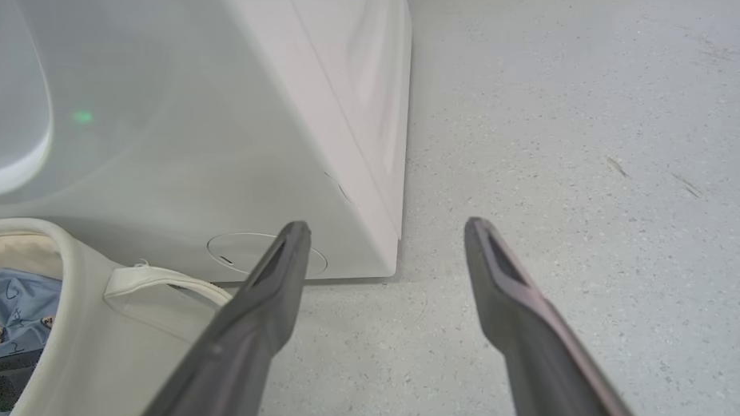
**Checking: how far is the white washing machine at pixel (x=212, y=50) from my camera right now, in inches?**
6.7

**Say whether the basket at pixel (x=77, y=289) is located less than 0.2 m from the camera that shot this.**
nope

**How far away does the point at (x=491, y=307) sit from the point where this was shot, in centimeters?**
8.6

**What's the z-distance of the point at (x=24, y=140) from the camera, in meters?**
0.277

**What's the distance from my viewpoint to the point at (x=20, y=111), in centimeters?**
24.9

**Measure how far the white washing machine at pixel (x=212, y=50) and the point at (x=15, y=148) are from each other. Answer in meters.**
0.224

